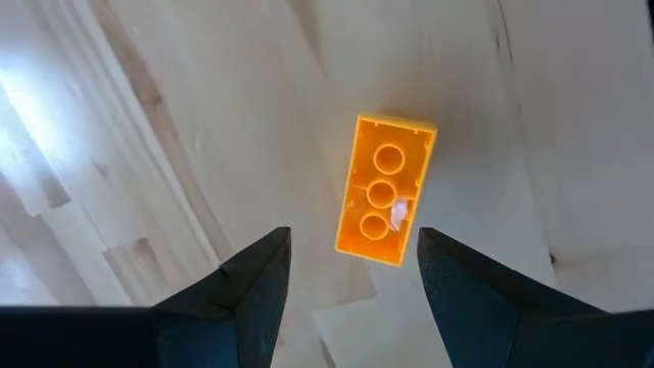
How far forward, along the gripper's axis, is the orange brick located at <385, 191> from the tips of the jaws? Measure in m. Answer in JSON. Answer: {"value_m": 0.037}
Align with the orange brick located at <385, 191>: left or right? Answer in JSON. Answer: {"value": "right"}
